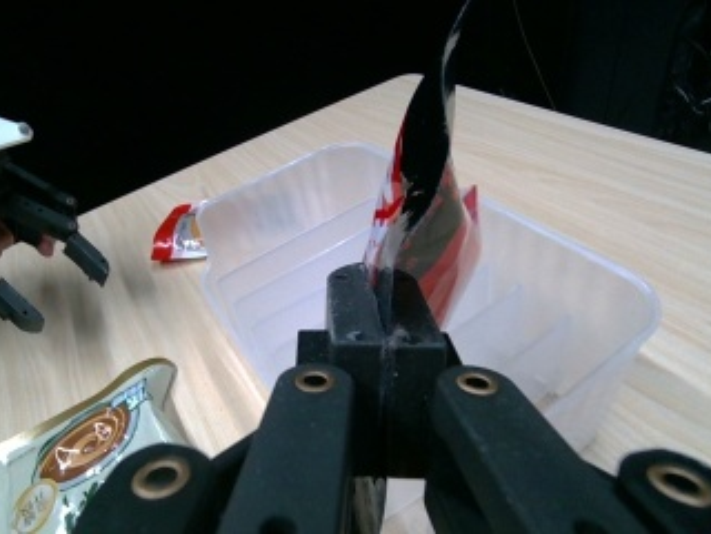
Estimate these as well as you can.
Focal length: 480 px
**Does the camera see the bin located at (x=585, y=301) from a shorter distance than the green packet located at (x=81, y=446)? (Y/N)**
Y.

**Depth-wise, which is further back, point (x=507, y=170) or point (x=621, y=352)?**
Point (x=507, y=170).

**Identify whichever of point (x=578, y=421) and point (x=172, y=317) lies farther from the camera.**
Point (x=172, y=317).

